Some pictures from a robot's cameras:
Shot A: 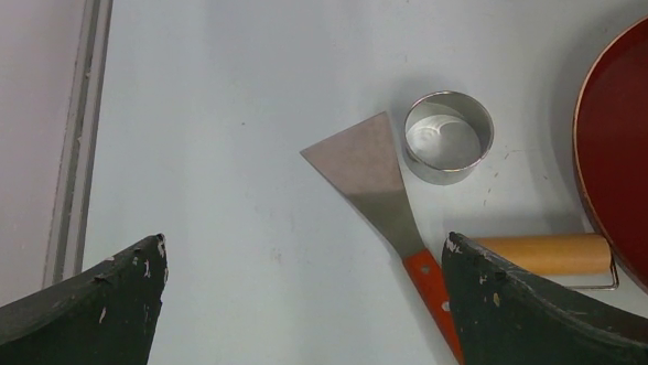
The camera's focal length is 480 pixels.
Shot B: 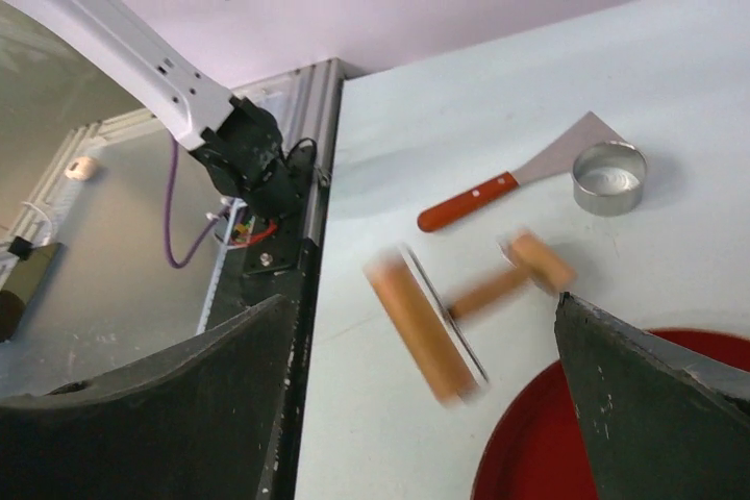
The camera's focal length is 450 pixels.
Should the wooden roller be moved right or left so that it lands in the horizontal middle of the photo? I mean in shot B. Left.
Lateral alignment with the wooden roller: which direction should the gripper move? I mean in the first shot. Right.
